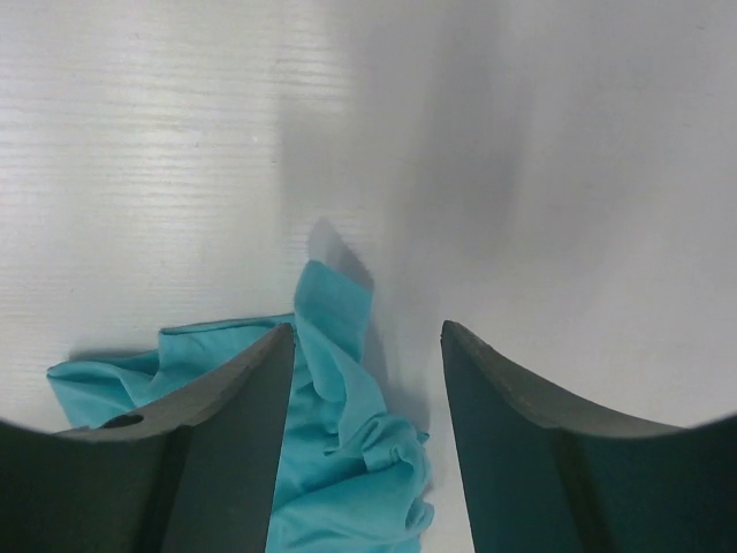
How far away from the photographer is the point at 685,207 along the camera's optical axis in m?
0.22

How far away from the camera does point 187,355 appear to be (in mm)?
238

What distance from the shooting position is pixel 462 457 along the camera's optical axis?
0.12 meters

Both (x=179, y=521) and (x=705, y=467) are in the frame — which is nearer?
(x=705, y=467)

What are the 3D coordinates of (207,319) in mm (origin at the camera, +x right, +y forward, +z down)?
(-88, 241, 23)

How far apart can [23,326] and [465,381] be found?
25.0cm

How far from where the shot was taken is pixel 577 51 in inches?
7.31

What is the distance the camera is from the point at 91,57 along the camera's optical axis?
7.16 inches

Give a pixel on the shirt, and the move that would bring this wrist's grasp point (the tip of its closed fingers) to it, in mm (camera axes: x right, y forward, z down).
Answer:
(346, 392), offset (-10, 66, 38)

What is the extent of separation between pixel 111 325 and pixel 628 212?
0.28 m

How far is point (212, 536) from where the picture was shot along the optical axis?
0.249 feet

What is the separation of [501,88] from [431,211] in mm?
61

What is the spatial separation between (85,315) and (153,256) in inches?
2.23

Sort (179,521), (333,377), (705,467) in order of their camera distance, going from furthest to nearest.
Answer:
(333,377) → (179,521) → (705,467)

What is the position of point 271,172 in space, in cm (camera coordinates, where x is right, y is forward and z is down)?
(-4.6, 20.6, -4.8)

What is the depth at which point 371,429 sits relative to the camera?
0.23 metres

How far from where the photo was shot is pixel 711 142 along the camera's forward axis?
8.04 inches

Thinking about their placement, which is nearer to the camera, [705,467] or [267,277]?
[705,467]
